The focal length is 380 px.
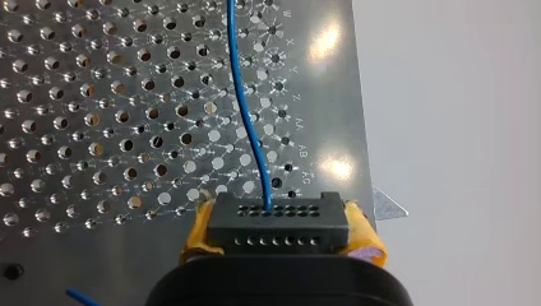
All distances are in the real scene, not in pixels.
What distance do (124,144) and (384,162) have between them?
0.647 ft

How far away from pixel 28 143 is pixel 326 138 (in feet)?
0.669

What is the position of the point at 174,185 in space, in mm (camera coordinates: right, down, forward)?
(-69, 15, 270)

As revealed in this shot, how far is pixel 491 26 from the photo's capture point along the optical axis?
313 mm

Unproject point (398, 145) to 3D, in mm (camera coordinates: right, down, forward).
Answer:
(102, -14, 309)

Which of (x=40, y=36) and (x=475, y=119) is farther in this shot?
(x=475, y=119)

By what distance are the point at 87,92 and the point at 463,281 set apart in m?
0.327

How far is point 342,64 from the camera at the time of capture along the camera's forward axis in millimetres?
285

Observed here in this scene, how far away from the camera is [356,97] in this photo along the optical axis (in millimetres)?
287

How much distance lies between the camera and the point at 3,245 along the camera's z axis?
256mm

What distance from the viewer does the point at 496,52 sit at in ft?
1.032

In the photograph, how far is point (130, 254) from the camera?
0.267 m

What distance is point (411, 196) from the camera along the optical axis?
1.026 ft

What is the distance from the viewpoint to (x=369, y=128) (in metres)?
0.304

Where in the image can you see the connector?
(278, 223)

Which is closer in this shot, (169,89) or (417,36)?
(169,89)

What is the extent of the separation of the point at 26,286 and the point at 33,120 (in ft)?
0.366

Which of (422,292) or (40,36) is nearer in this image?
(40,36)
